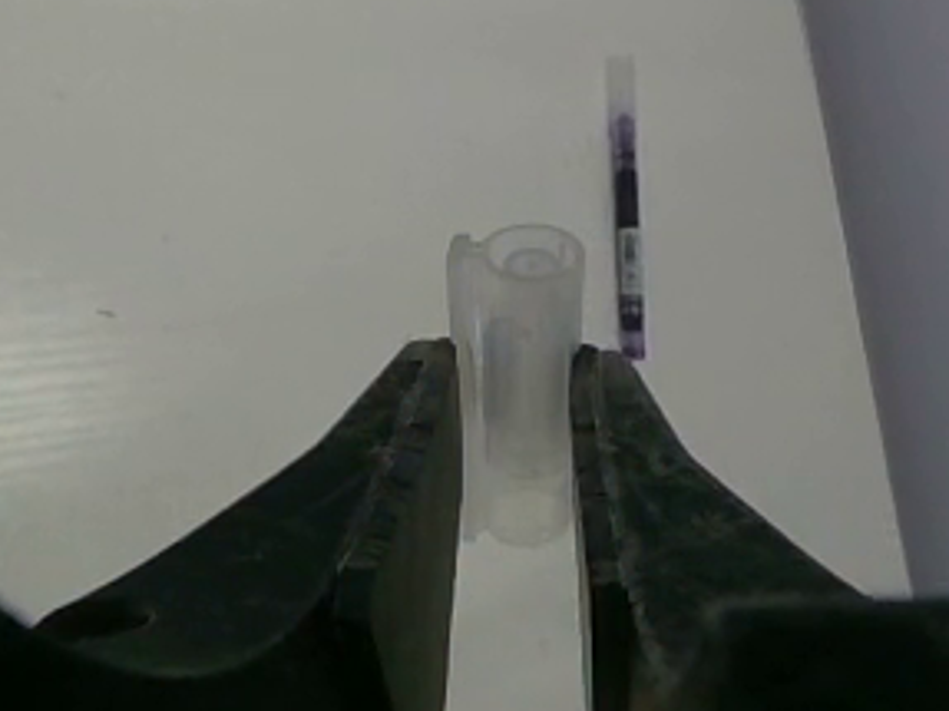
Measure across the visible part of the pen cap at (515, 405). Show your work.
Real size ~ 3.9 cm
Edge pixels: (515, 226), (515, 543)
Apparent size = 543 - 226 = 317 px
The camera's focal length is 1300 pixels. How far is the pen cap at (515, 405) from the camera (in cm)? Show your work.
Distance = focal length * real size / apparent size = 1300 * 3.9 / 317 = 16.0 cm
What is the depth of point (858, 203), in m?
0.78
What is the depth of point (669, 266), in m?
0.61
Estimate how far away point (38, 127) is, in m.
0.39
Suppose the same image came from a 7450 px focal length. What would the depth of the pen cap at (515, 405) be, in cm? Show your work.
Distance = focal length * real size / apparent size = 7450 * 3.9 / 317 = 91.7 cm
